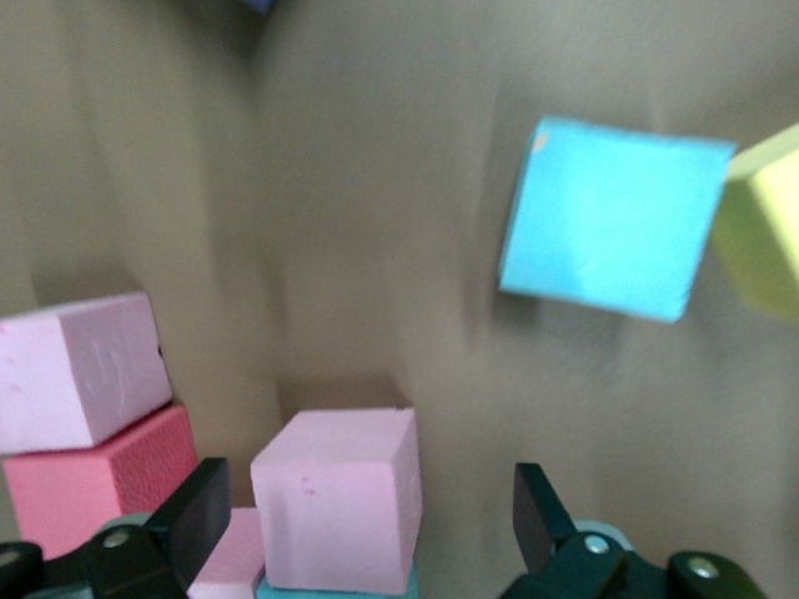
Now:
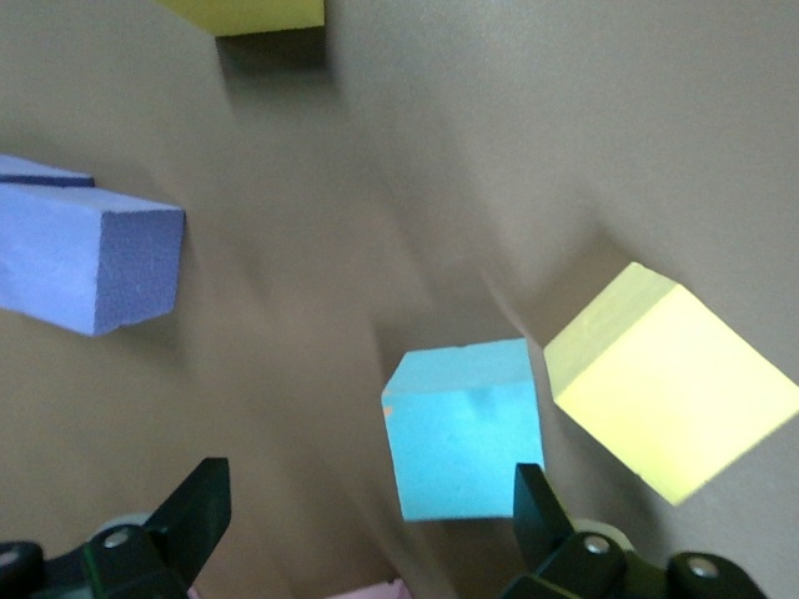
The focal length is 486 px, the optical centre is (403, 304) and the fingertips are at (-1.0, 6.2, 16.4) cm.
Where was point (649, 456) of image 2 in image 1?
out of view
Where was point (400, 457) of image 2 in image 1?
[530, 205]
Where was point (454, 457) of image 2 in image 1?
[593, 227]
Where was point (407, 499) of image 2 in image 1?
[514, 261]
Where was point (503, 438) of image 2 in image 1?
[664, 217]
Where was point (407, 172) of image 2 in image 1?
out of view
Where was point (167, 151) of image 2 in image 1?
out of view
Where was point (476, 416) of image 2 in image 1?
[641, 183]
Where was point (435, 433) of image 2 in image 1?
[580, 193]
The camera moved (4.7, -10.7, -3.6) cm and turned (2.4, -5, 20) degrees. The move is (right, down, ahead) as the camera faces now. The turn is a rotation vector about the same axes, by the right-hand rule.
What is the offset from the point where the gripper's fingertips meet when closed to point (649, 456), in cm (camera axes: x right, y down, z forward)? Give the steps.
In image 1: out of view, so can't triangulate
Depth ≈ 17.7 cm
Right of the camera ≈ 9.1 cm
Down from the camera ≈ 5.6 cm
From the fingertips = (right, down, depth) − fingertips = (9.1, 5.6, 17.7) − (-1.0, 6.2, 16.4) = (10.1, -0.6, 1.3) cm
Would the fingertips close on that exact spot? no
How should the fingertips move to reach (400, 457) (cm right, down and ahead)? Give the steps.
In image 1: (530, 205)
Lens distortion: small
Corrected for the turn = (530, 205) rotated by (-2.4, 5, -20) degrees = (535, 178)
Disparity in y = 178 − 457 = -279 px
Pixels from centre = 178 − 304 = -126 px
Depth = (focal length × move down − pixels from centre × move ahead) ÷ disparity = (486 × (-10.7) − (-126) × (-3.6)) ÷ (-279) = (-5200.2 − 453.6) ÷ (-279) = -5653.8 ÷ (-279) = 20.3 cm
Right of the camera = (x − centre x) × depth ÷ focal length = (400 − 403) × 20.3 ÷ 486 = -0.1 cm
Down from the camera = (y − centre y) × depth ÷ focal length = (457 − 304) × 20.3 ÷ 486 = 6.4 cm
From the fingertips = (right, down, depth) − fingertips = (-0.1, 6.4, 20.3) − (-1.0, 6.2, 16.4) = (0.9, 0.2, 3.9) cm
Would the fingertips close on that exact spot? no
